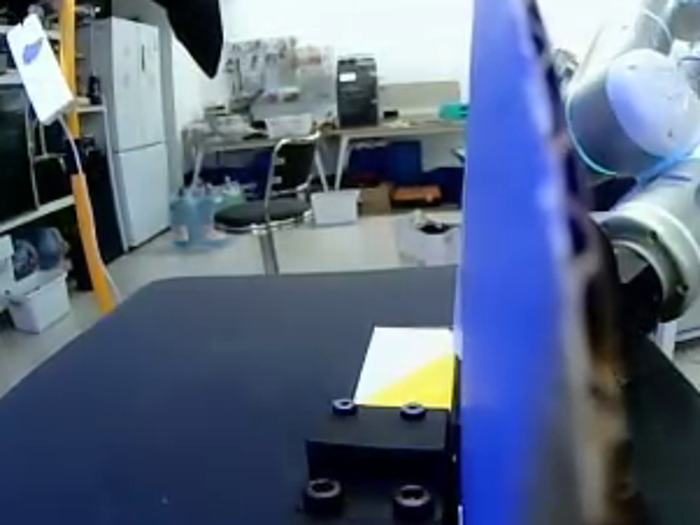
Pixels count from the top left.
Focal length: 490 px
Depth to the surface at column 112, row 268, please. Use feet.
11.9 feet
Is the surface at column 61, row 96 out past 6.7 feet from the camera? Write 1 for yes and 0 for no.
0
From the camera's point of view, is the surface at column 231, row 40 more than 32 feet away? Write 1 for yes and 0 for no.
0
Of the surface at column 429, row 187 and the surface at column 96, row 142, which has the smaller depth?
the surface at column 96, row 142
Does the surface at column 268, row 24 lie farther from the camera than the surface at column 638, row 240? Write 1 for yes and 0 for no.
1
how far is it the surface at column 268, row 24 to the surface at column 231, row 40
Use feet.
1.5 feet
Please determine how far apart the surface at column 96, row 142 and the surface at column 638, row 240 are. Use feet.
13.8 feet
